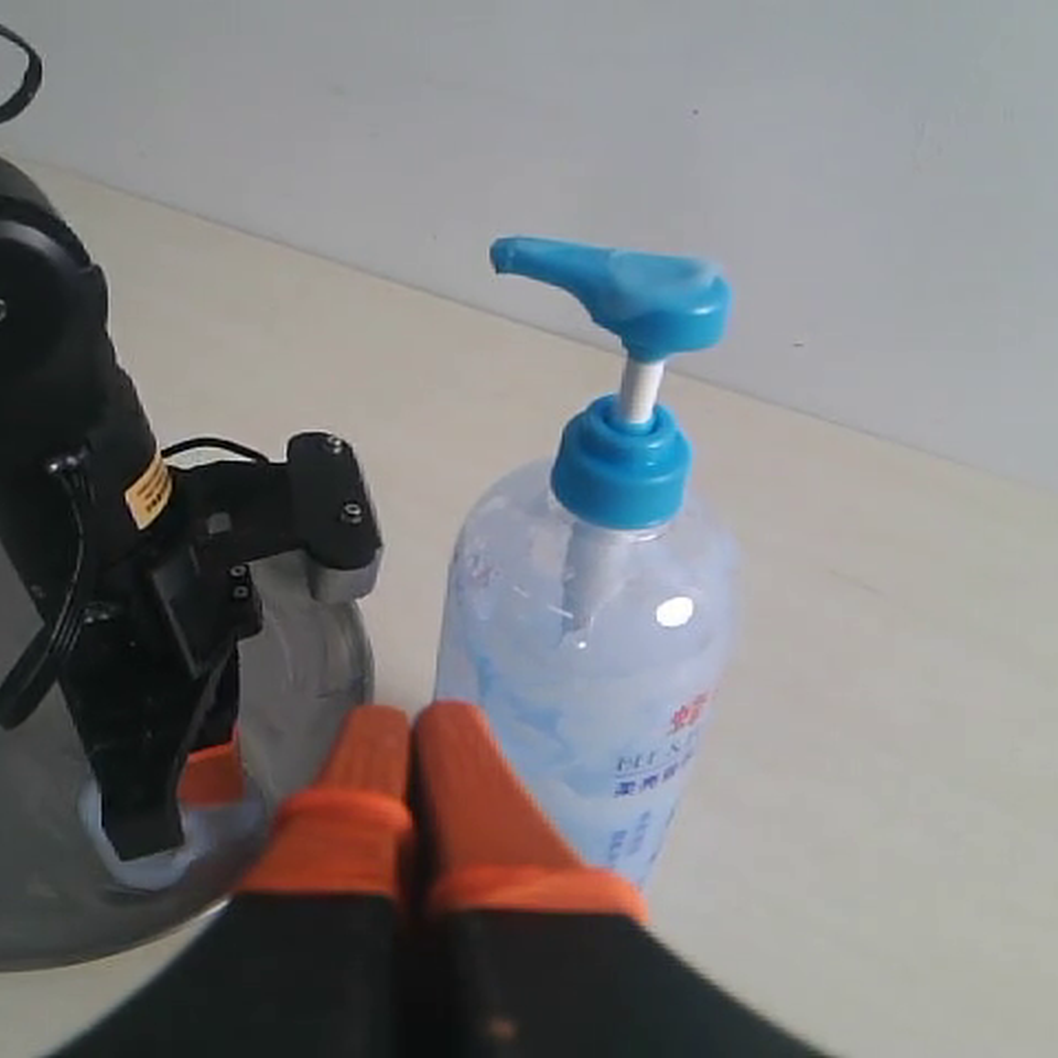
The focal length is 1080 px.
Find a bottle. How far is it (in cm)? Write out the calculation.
Pixel: (589, 607)
Edges: (456, 544), (736, 581)
Span in the image = √((736 − 456)² + (581 − 544)²) = 282 px
Actual span ≈ 8.1 cm
Distance from the camera = focal length × actual span ÷ span in the image = 1080 × 8.1 ÷ 282 = 31.0 cm
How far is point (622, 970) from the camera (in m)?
0.070
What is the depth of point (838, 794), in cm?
46.6
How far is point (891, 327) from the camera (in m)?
0.627
